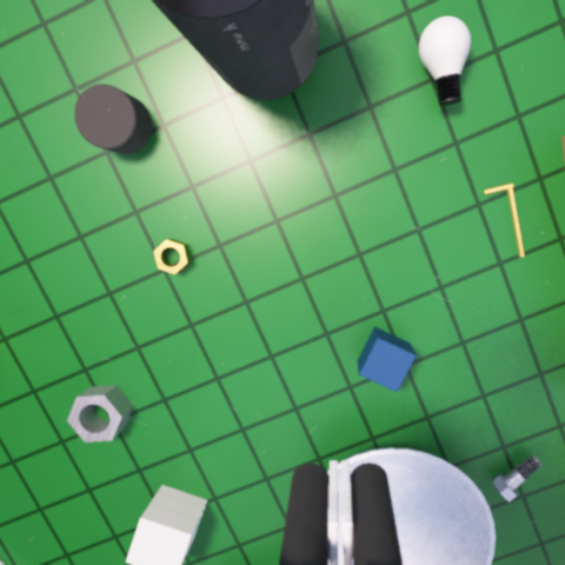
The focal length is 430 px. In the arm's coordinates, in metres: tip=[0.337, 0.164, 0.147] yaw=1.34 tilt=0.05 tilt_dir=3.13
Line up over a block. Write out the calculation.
Block: pixel (385, 359)
Going straight down, the gripper lands at: (341, 320)
Offset right in the image ≈ 0.027 m
Offset up in the image ≈ -0.018 m
Image right, in the arm's axes = (cos(yaw), sin(yaw)) = (cos(1.34), sin(1.34)) = (0.229, 0.973)
Image up, in the arm's axes = (-sin(yaw), cos(yaw)) = (-0.973, 0.229)
Move = offset right · image right + offset up · image up = 0.027 · (0.229, 0.973) + (-0.018) · (-0.973, 0.229) = (0.024, 0.022) m
Target = tip + move = (0.337, 0.164) + (0.024, 0.022) = (0.361, 0.186) m
Length of the move = √(0.024² + 0.022²) = 0.033 m
Lined up to begin with (within 0.02 m)? 0.033 ≥ 0.02, so no
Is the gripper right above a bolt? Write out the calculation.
Bolt: pixel (516, 478)
Going straight down, the gripper lands at: (341, 320)
Offset right in the image ≈ 0.118 m
Offset up in the image ≈ -0.108 m
Image right, in the arm's axes = (cos(yaw), sin(yaw)) = (cos(1.34), sin(1.34)) = (0.229, 0.973)
Image up, in the arm's axes = (-sin(yaw), cos(yaw)) = (-0.973, 0.229)
Move = offset right · image right + offset up · image up = 0.118 · (0.229, 0.973) + (-0.108) · (-0.973, 0.229) = (0.132, 0.090) m
Target = tip + move = (0.337, 0.164) + (0.132, 0.090) = (0.469, 0.254) m
Length of the move = √(0.132² + 0.090²) = 0.160 m
Lined up (within 0.02 m)? 0.160 ≥ 0.02, so no
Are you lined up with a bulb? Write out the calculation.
Bulb: pixel (445, 55)
Going straight down, the gripper lands at: (341, 320)
Offset right in the image ≈ 0.060 m
Offset up in the image ≈ 0.156 m
Image right, in the arm's axes = (cos(yaw), sin(yaw)) = (cos(1.34), sin(1.34)) = (0.229, 0.973)
Image up, in the arm's axes = (-sin(yaw), cos(yaw)) = (-0.973, 0.229)
Move = offset right · image right + offset up · image up = 0.060 · (0.229, 0.973) + 0.156 · (-0.973, 0.229) = (-0.138, 0.094) m
Target = tip + move = (0.337, 0.164) + (-0.138, 0.094) = (0.199, 0.258) m
Length of the move = √((-0.138)² + 0.094²) = 0.167 m
Lined up (within 0.02 m)? 0.167 ≥ 0.02, so no
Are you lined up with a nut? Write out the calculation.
Nut: pixel (164, 259)
Going straight down, the gripper lands at: (341, 320)
Offset right in the image ≈ -0.114 m
Offset up in the image ≈ 0.043 m
Image right, in the arm's axes = (cos(yaw), sin(yaw)) = (cos(1.34), sin(1.34)) = (0.229, 0.973)
Image up, in the arm's axes = (-sin(yaw), cos(yaw)) = (-0.973, 0.229)
Move = offset right · image right + offset up · image up = -0.114 · (0.229, 0.973) + 0.043 · (-0.973, 0.229) = (-0.068, -0.101) m
Target = tip + move = (0.337, 0.164) + (-0.068, -0.101) = (0.269, 0.063) m
Length of the move = √((-0.068)² + (-0.101)²) = 0.122 m
Lined up (within 0.02 m)? 0.122 ≥ 0.02, so no
